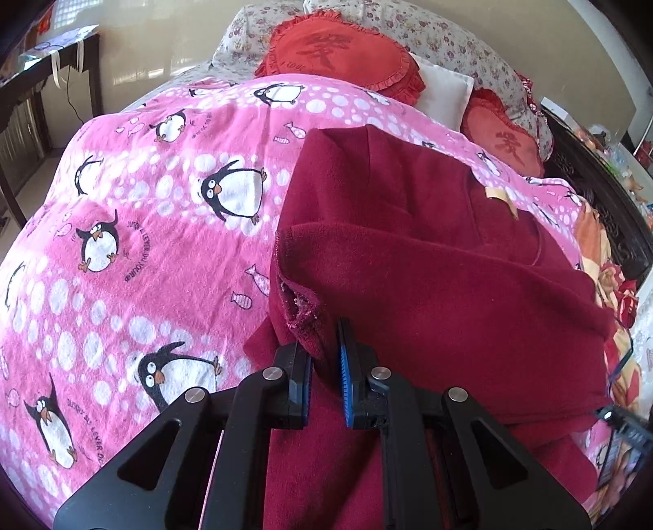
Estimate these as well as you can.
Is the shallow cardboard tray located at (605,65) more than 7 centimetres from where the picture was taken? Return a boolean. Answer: No shallow cardboard tray in this image
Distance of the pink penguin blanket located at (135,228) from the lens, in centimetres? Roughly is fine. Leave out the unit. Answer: 15
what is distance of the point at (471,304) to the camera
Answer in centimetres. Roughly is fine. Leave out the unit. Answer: 14
